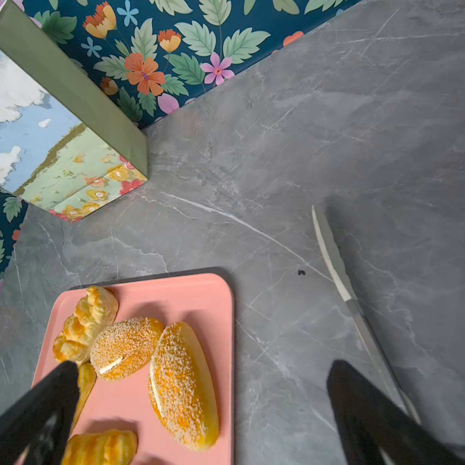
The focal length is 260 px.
Measured sideways from the fingers, the position of the bag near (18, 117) is 0.246 m left.
Laterally, the pink tray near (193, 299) lies away from the gripper tips by 0.007 m left.
In my own camera frame, to point at the bag I have to go up.
To be level with the pink tray, the gripper must still advance 0.194 m.
For the fingertips to be even with the bag, the arm must advance 0.318 m.
